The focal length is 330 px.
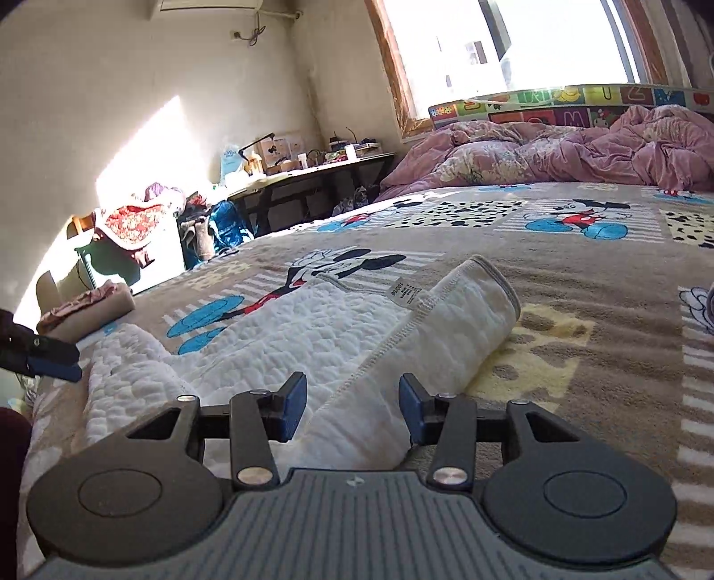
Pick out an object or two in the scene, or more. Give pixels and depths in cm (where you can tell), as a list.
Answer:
- cluttered desk (311,166)
- rumpled pink quilt (558,147): 97.3 cm

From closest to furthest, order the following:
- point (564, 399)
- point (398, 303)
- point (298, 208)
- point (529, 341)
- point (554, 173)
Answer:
point (564, 399), point (529, 341), point (398, 303), point (554, 173), point (298, 208)

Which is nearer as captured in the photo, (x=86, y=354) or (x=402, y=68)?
(x=86, y=354)

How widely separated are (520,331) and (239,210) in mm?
1541

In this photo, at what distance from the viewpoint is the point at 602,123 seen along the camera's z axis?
3.237 feet

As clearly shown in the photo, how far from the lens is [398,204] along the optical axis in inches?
40.58

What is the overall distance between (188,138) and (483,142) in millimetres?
1618

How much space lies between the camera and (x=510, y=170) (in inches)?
43.00

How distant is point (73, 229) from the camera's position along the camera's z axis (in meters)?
1.26

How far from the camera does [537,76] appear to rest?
1146mm

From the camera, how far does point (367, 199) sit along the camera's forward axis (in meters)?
1.84

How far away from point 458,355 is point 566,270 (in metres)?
0.21

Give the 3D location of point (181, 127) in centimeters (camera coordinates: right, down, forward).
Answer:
(-102.1, -103.3, 159.3)

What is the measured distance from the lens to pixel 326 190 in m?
2.32

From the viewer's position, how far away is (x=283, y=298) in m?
0.36

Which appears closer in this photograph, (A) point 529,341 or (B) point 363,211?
(A) point 529,341

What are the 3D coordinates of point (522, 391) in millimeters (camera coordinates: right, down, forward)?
(103, 55, 179)

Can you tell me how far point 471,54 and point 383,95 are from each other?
0.62m
